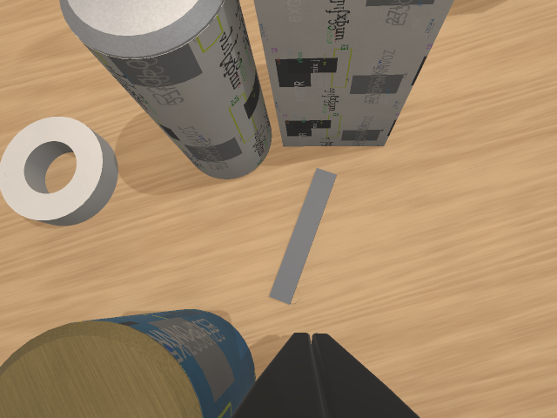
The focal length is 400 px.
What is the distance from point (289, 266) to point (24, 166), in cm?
~16 centimetres.

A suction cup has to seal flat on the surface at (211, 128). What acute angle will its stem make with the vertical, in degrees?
~90 deg.

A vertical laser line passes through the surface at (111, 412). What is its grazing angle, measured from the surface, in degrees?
~90 deg.

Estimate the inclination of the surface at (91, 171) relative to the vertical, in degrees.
~90 deg.

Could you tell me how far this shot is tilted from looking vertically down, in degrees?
~13 deg.

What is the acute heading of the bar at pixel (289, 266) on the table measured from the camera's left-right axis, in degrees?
~69 deg.

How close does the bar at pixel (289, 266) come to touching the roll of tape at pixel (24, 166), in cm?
~11 centimetres.

